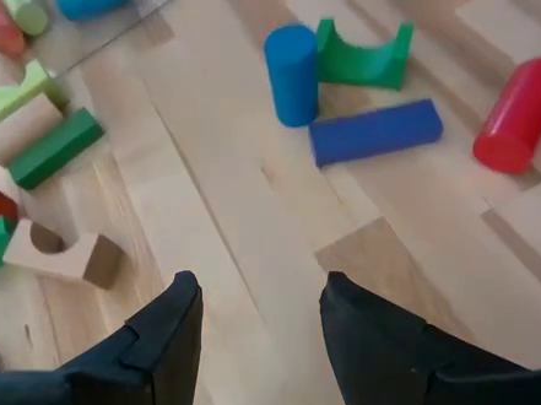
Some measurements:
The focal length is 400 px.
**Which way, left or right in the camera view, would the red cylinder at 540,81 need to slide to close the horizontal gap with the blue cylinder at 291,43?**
left

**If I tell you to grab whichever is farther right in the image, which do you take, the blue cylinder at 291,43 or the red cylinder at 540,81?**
the red cylinder

